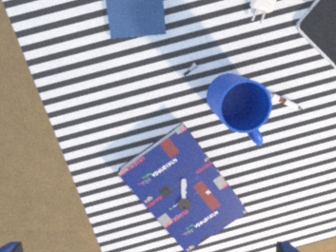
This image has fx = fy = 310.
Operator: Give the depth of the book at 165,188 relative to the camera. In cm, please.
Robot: 47.4 centimeters
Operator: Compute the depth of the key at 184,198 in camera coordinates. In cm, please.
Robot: 47.7 centimeters
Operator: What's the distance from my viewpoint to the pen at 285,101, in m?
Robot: 0.465 meters
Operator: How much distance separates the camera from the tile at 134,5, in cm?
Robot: 42.4 centimeters
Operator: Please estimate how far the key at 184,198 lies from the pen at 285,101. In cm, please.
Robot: 21.6 centimeters
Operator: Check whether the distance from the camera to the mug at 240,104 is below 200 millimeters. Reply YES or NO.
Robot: NO
